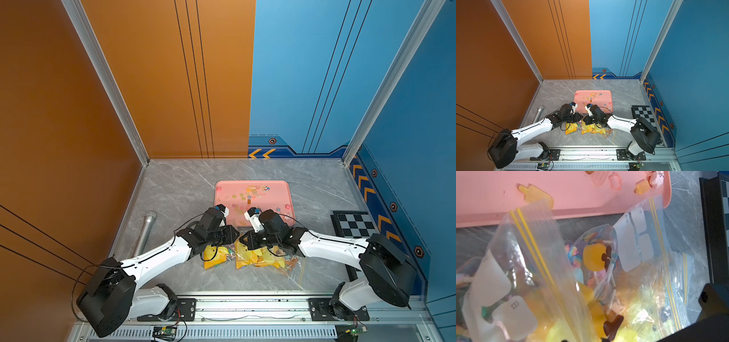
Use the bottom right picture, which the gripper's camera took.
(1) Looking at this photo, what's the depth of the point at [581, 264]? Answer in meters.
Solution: 0.171 m
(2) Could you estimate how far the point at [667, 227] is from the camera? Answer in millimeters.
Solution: 330 mm
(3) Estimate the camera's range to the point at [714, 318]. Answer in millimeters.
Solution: 110 mm
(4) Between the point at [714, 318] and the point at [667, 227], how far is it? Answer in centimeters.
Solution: 24.4 cm
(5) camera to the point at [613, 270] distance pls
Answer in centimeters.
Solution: 18.6 cm
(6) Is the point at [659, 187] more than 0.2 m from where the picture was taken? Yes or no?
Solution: Yes
